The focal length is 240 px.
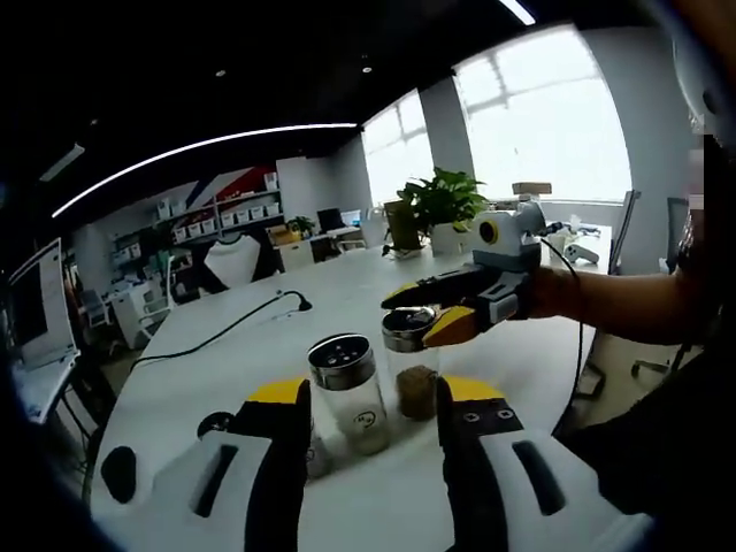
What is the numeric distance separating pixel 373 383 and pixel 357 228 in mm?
3176

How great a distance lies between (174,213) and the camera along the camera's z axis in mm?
3590

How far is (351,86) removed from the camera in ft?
8.806

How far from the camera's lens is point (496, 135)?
2.027 metres

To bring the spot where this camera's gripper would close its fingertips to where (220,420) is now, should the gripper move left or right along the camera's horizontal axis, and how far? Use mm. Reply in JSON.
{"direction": "left", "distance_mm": 128}

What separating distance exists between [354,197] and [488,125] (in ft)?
10.648

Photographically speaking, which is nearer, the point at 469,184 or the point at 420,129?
the point at 469,184

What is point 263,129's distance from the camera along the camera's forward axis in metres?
2.890

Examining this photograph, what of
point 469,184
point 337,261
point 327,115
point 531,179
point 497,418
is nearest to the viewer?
point 497,418

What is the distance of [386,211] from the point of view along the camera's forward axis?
4.048 ft

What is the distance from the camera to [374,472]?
17.2cm

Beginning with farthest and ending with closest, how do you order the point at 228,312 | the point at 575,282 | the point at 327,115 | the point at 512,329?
the point at 327,115, the point at 228,312, the point at 512,329, the point at 575,282

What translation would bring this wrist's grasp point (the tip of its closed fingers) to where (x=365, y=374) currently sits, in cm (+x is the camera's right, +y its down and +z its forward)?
(-0.6, 2.7, 5.0)

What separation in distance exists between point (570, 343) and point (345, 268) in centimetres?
88.1

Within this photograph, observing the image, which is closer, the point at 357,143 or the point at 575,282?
the point at 575,282

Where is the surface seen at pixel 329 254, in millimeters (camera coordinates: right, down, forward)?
(-768, -320, 3964)

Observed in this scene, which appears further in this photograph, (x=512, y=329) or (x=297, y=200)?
(x=297, y=200)

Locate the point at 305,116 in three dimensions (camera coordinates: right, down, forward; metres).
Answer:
(-1.207, -2.695, 3.390)

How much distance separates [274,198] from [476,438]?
5411 millimetres

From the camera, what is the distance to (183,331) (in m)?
0.555

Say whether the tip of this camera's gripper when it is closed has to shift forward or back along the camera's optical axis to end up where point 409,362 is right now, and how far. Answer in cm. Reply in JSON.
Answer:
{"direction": "forward", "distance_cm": 8.4}

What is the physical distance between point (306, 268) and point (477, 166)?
88.56 inches

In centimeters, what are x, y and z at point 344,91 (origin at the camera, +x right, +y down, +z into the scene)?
(-45.8, -267.1, 278.5)

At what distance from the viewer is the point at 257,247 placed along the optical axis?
1.173 metres

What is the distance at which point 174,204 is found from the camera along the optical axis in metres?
3.584

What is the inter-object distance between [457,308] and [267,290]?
33.09 inches

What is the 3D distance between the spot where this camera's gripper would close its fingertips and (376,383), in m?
0.076
